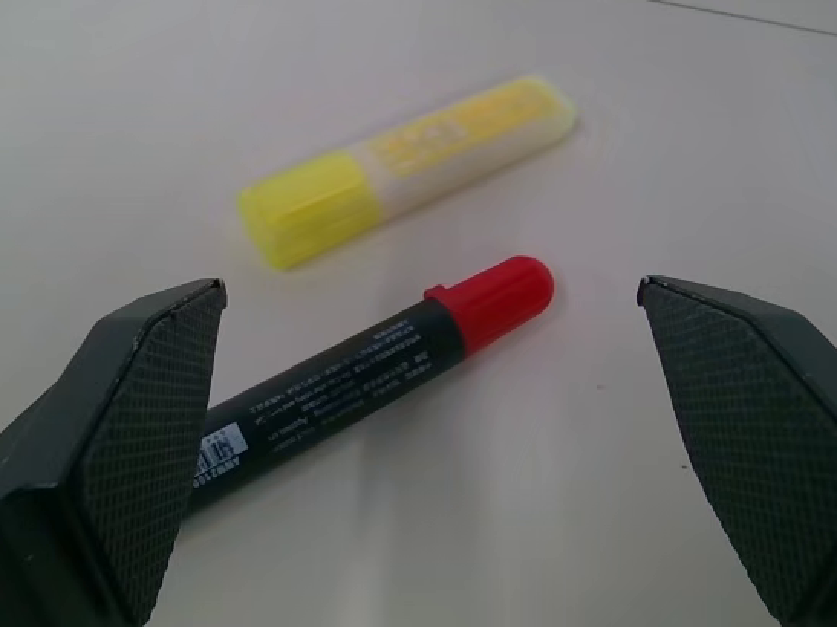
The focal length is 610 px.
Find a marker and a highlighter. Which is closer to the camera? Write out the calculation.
Marker: at (372, 360), depth: about 13.5 cm
Highlighter: at (404, 168), depth: about 17.3 cm
Depths: 13.5 < 17.3
Closer: marker
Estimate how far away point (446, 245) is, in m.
0.177
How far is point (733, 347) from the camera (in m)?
0.076
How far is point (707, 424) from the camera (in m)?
0.082
